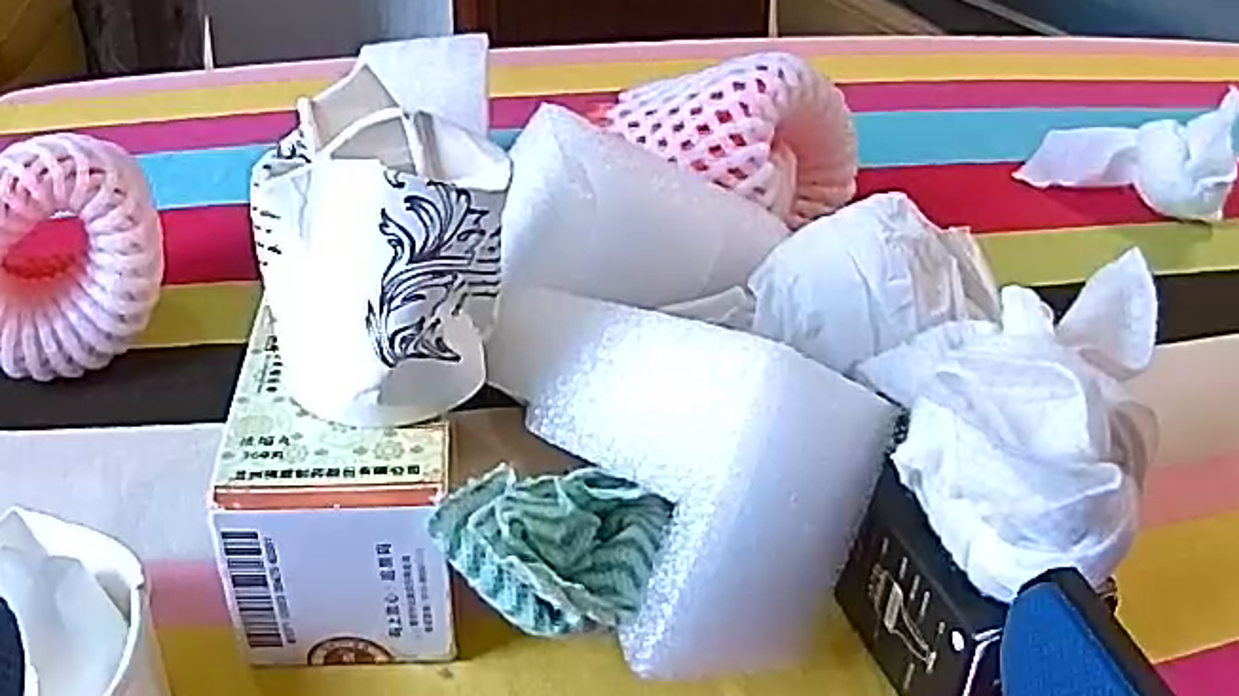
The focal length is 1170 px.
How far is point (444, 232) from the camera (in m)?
0.223
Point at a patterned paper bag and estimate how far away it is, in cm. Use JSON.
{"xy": [388, 256], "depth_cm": 22.4}
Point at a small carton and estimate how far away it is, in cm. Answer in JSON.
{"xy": [331, 541], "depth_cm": 23.5}
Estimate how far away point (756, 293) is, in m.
0.309
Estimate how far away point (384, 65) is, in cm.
43.6
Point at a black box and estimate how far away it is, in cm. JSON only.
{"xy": [928, 645], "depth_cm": 22.2}
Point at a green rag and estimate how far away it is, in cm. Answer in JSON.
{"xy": [558, 550], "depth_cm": 22.0}
